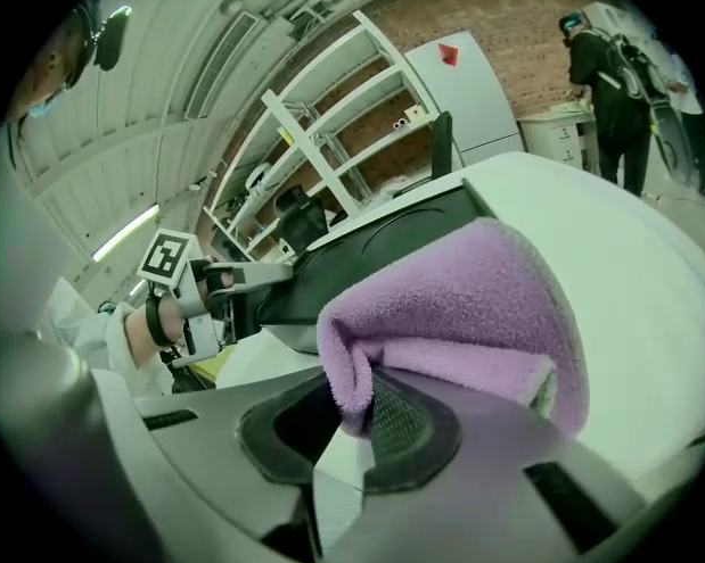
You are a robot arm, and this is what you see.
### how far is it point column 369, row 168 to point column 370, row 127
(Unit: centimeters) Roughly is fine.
48

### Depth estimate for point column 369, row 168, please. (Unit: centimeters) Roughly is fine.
187

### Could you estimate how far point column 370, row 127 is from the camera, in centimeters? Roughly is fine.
153

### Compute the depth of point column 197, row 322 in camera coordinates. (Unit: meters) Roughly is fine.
0.15

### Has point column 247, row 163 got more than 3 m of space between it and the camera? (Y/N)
N

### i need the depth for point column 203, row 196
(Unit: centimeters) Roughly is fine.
276

